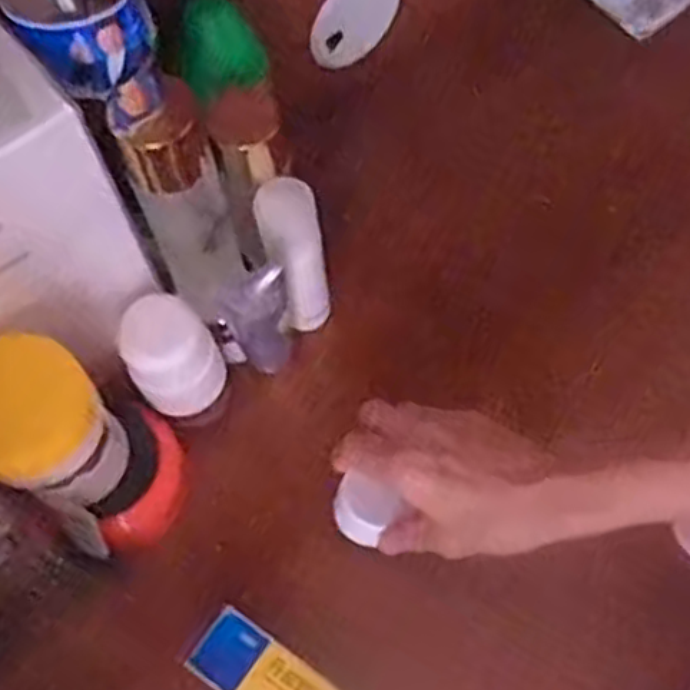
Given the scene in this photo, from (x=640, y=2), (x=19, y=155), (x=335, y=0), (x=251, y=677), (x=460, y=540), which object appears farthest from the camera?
(x=640, y=2)

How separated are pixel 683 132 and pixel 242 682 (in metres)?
0.52

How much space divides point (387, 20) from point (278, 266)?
0.20m

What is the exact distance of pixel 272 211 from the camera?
52.7cm

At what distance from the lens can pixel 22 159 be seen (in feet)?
1.30

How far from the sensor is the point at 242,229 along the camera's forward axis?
1.689 ft

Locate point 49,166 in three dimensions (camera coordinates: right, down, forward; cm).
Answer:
(-13.1, -7.9, 40.9)

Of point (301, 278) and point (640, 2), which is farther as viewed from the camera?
point (640, 2)

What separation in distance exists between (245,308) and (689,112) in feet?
1.34

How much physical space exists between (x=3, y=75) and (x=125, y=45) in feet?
0.19

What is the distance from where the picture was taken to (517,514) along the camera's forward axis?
1.432 ft

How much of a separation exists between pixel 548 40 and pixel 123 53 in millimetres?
399

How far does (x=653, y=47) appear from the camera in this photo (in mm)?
716

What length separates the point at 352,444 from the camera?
49.5cm

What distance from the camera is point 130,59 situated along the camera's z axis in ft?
1.41

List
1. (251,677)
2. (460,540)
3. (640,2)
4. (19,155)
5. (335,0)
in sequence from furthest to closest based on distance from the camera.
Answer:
1. (640,2)
2. (335,0)
3. (251,677)
4. (460,540)
5. (19,155)

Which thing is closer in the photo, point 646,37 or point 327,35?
point 327,35

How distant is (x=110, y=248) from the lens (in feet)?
1.57

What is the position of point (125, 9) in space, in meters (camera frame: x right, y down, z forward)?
(-0.098, -0.150, 0.413)

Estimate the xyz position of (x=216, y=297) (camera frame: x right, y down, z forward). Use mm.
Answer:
(-73, -27, 524)

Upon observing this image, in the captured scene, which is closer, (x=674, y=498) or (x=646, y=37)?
(x=674, y=498)

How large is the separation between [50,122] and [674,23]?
0.52 metres

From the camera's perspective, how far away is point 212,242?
50.1cm
